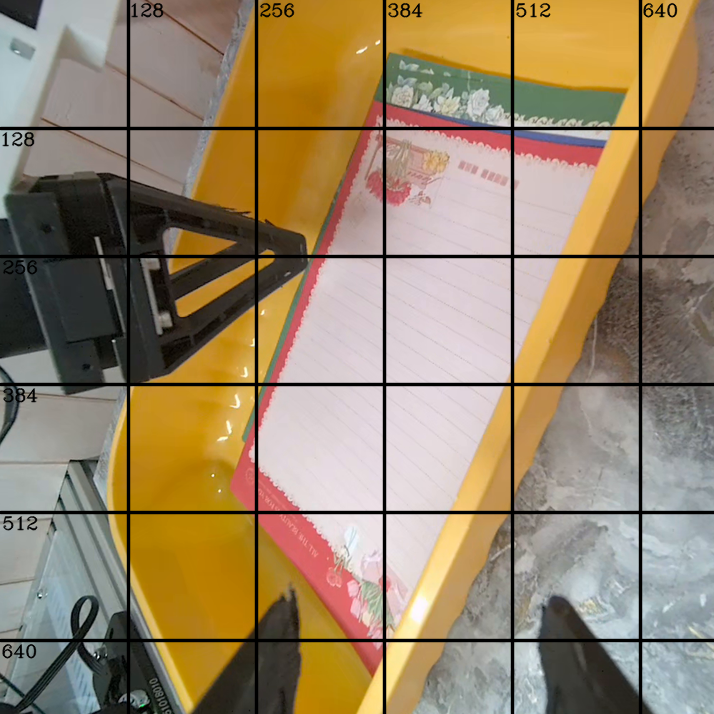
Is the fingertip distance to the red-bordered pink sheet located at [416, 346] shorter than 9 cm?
No.

